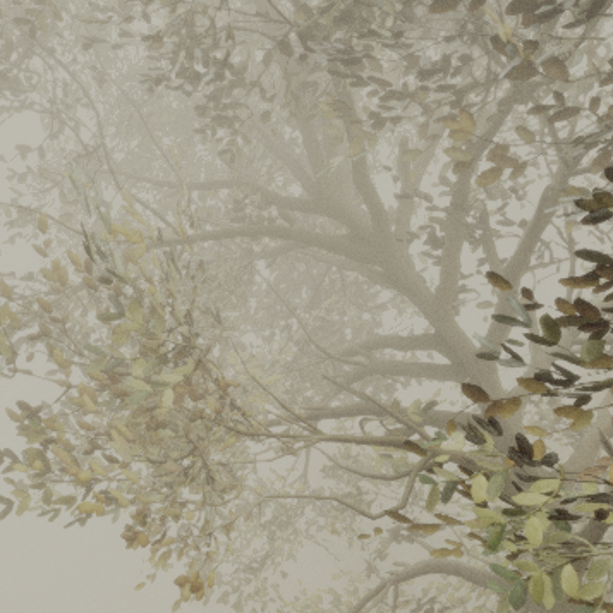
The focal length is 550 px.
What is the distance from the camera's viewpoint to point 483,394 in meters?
3.35

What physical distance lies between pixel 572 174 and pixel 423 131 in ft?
5.42

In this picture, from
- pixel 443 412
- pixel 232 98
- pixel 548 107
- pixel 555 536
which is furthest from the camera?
pixel 232 98

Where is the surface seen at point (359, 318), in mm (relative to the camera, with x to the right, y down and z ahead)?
(1166, 408, 13339)

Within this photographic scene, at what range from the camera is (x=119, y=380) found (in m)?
4.94

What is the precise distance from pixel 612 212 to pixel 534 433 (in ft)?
4.15

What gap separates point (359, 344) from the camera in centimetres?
917

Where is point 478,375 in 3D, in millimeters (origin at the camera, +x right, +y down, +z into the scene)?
(2187, 973, 7481)

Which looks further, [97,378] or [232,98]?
[232,98]

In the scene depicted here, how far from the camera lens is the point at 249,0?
33.4 feet

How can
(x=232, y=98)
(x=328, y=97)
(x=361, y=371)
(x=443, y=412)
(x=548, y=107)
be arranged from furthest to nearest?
(x=232, y=98), (x=361, y=371), (x=443, y=412), (x=328, y=97), (x=548, y=107)

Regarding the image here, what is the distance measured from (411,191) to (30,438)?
6285 mm

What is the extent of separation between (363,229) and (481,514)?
19.6 ft

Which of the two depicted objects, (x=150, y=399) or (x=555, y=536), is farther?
(x=150, y=399)

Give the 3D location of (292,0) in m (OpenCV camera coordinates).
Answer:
(-0.23, -3.33, 6.84)

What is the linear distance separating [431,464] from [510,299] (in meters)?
3.27

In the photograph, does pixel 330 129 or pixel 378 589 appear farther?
pixel 378 589

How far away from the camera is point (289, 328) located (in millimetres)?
10555

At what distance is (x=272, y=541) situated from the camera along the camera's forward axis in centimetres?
1024

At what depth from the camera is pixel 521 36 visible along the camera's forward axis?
5288mm

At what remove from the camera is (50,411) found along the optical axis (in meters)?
8.69

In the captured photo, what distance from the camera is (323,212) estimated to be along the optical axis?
8.77 meters

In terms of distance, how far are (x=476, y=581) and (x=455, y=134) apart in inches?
217
